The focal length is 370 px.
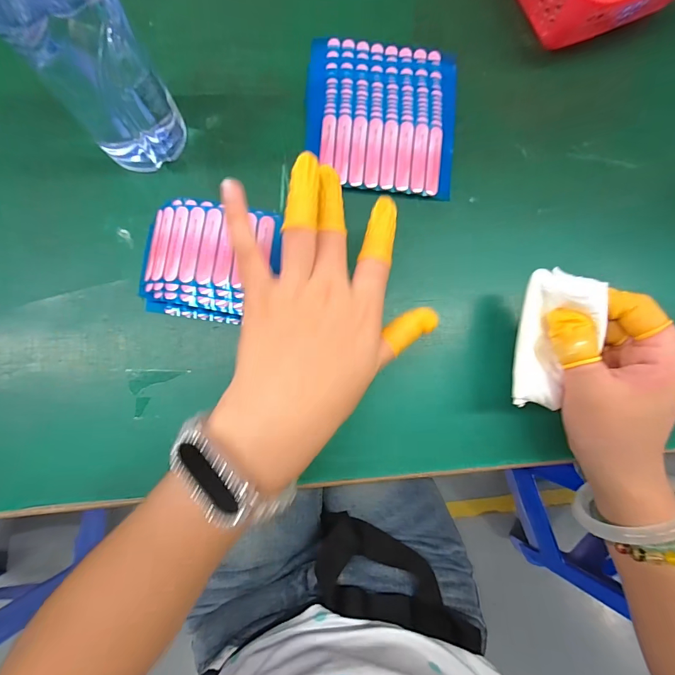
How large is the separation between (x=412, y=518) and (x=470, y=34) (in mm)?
475

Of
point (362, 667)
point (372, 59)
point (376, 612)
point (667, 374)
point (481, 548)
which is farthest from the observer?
point (481, 548)

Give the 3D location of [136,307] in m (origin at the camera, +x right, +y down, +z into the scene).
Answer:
(-0.145, -0.022, 0.265)

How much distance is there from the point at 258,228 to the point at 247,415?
0.128m

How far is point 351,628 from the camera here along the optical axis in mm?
322

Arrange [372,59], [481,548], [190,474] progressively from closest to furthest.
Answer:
[190,474]
[372,59]
[481,548]

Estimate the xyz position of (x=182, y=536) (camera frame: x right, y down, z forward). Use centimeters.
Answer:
(-8.4, 10.7, 19.7)

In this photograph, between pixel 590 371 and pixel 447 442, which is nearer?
pixel 590 371

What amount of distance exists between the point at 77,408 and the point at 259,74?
0.959 feet

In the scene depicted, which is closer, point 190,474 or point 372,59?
point 190,474

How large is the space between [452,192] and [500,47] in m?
0.138

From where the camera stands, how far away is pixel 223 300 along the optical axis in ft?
0.808

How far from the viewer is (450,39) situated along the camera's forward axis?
0.302m

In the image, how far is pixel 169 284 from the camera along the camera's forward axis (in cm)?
24.5

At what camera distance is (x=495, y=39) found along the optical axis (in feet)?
1.008

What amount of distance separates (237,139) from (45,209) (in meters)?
0.153

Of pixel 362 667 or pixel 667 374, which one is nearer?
pixel 667 374

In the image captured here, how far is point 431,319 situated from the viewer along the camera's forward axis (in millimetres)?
235

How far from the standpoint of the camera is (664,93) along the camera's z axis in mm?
322

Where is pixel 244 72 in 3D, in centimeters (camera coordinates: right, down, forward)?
(-7.5, -21.5, 29.7)

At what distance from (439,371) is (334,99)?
221mm

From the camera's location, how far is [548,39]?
0.301m

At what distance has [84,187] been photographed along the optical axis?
277 millimetres
